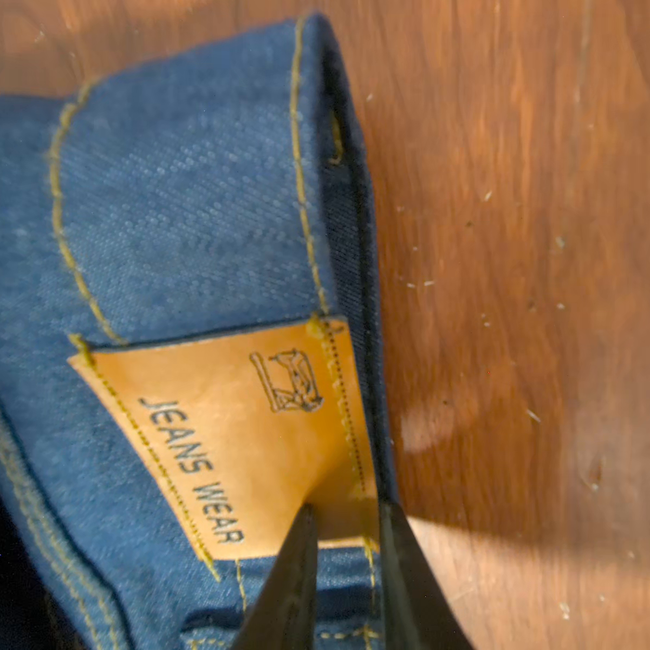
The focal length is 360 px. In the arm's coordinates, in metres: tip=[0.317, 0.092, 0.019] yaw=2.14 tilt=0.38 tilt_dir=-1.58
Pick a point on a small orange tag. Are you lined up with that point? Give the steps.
Small orange tag: pixel (236, 411)
Spot straight below the gripper: (345, 526)
Error right in the picture ≈ -0.021 m
Error up in the picture ≈ 0.034 m
Picture right, in the arm's axes = (cos(yaw), sin(yaw)) = (cos(2.14), sin(2.14)) = (-0.539, 0.842)
Picture up, in the arm's axes = (-sin(yaw), cos(yaw)) = (-0.842, -0.539)
Move = error right × picture right + error up × picture up = -0.021 × (-0.539, 0.842) + 0.034 × (-0.842, -0.539) = (-0.017, -0.036) m
Goal = tip + move = (0.317, 0.092) + (-0.017, -0.036) = (0.300, 0.056) m
Distance to move = √((-0.017)² + (-0.036)²) = 0.040 m
Lined up (within 0.02 m)? 0.040 ≥ 0.02, so no
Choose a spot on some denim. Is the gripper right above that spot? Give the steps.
Denim: pixel (179, 179)
Spot straight below the gripper: (345, 526)
Error right in the picture ≈ -0.025 m
Error up in the picture ≈ 0.079 m
Picture right, in the arm's axes = (cos(yaw), sin(yaw)) = (cos(2.14), sin(2.14)) = (-0.539, 0.842)
Picture up, in the arm's axes = (-sin(yaw), cos(yaw)) = (-0.842, -0.539)
Move = error right × picture right + error up × picture up = -0.025 × (-0.539, 0.842) + 0.079 × (-0.842, -0.539) = (-0.053, -0.064) m
Goal = tip + move = (0.317, 0.092) + (-0.053, -0.064) = (0.264, 0.028) m
Distance to move = √((-0.053)² + (-0.064)²) = 0.083 m
Lined up (within 0.02 m)? 0.083 ≥ 0.02, so no
